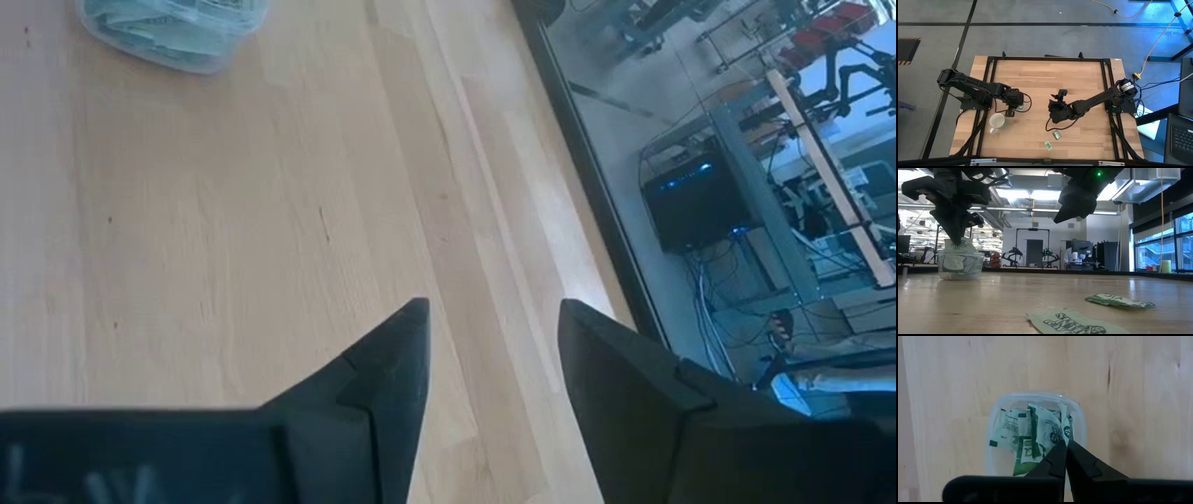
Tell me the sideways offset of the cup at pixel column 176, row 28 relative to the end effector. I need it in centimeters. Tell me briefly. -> 14.1 cm to the left, roughly.
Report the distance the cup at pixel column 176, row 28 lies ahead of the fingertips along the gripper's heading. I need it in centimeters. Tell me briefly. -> 14.4 cm from the fingertips.
